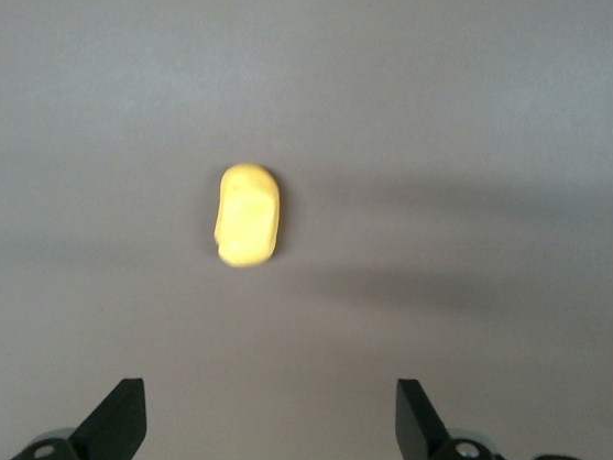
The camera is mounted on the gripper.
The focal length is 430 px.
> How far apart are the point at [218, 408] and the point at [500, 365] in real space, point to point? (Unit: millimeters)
304
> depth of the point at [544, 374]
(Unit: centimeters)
43.2
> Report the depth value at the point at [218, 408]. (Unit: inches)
18.3
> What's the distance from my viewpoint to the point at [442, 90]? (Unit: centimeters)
38.2
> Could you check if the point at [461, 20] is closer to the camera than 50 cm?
yes
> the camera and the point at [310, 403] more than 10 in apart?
yes
